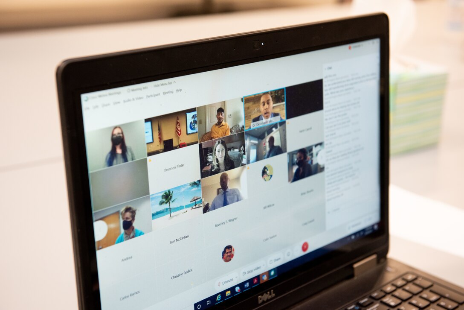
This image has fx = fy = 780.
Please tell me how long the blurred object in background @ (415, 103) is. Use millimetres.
It's 120 mm long.
